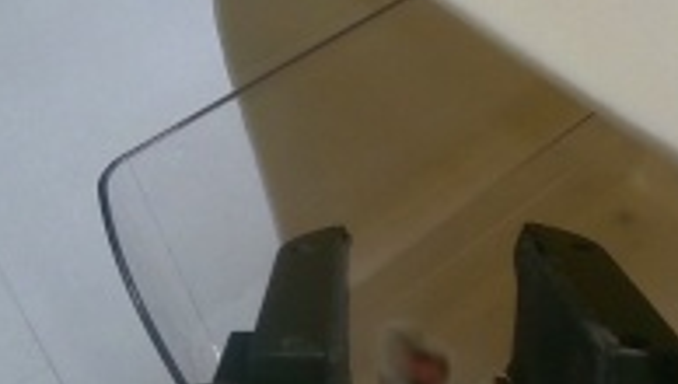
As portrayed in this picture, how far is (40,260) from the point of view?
317mm

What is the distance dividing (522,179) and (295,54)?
110 millimetres

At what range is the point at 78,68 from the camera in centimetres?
39.1

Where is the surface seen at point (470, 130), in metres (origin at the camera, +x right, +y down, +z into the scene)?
(0.033, -0.015, 0.190)

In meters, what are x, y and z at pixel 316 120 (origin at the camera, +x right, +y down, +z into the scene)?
(-0.004, -0.014, 0.153)

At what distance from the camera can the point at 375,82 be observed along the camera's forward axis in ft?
0.515

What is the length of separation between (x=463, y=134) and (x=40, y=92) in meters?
0.264

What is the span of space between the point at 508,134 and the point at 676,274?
11.3 cm

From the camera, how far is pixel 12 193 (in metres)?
0.342

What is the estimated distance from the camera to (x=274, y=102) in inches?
5.64

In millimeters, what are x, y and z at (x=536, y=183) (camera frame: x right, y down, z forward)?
(63, -3, 239)

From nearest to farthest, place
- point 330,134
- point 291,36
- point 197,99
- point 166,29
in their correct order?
point 291,36 < point 330,134 < point 197,99 < point 166,29

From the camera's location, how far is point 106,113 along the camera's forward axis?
37.0 centimetres

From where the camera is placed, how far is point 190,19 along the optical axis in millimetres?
410

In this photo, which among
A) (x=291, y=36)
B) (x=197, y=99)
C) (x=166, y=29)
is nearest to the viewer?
(x=291, y=36)

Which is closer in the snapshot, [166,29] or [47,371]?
[47,371]

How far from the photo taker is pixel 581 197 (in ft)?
0.918

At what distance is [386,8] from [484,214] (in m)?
0.093

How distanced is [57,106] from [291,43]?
27.0 centimetres

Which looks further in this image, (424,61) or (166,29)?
(166,29)

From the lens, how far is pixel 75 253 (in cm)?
31.8

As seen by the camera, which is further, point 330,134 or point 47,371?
point 47,371

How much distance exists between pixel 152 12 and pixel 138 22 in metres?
0.010
